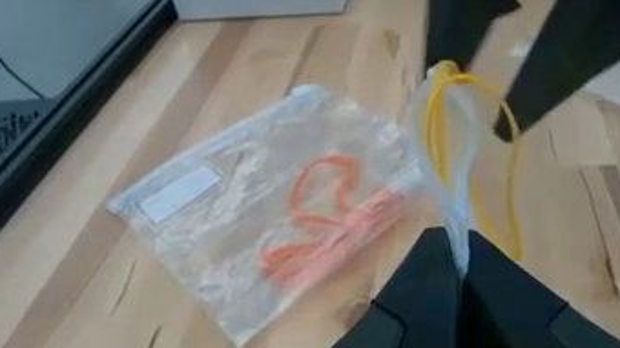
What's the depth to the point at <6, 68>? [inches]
91.1

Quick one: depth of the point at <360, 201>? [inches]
13.2

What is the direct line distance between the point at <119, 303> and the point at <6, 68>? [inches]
89.6

